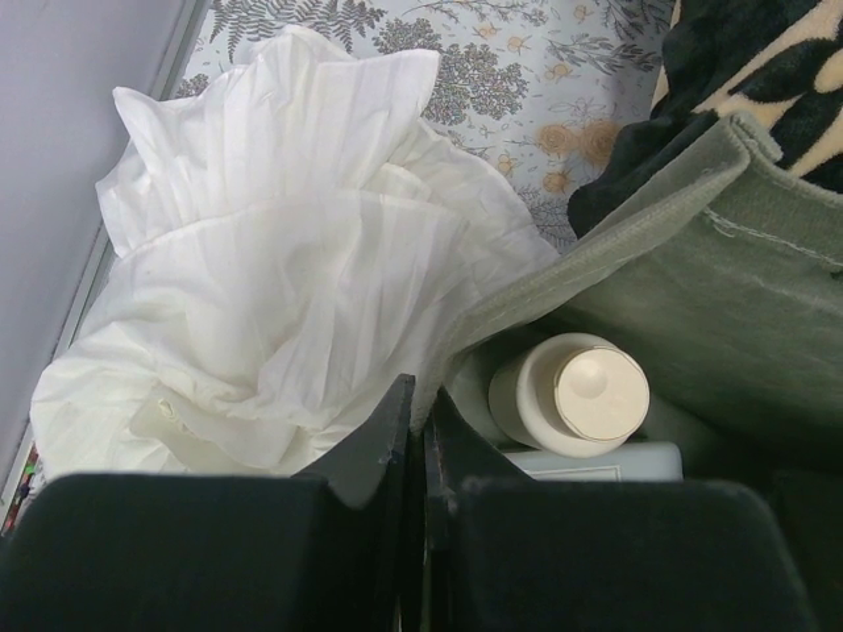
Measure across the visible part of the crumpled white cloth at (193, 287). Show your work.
Physical span ≈ 34.6 cm
Edges: (38, 381), (443, 138)
Span in pixels = √((443 − 38)² + (381 − 138)²) = 472 px
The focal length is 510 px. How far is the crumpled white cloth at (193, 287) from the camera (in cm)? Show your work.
Depth = focal length × physical span ÷ span in pixels = 510 × 34.6 ÷ 472 = 37.4 cm
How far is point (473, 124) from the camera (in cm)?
43.7
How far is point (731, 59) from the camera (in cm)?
30.7
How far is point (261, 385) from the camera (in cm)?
33.9
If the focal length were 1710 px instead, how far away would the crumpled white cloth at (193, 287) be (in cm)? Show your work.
Depth = focal length × physical span ÷ span in pixels = 1710 × 34.6 ÷ 472 = 125.4 cm
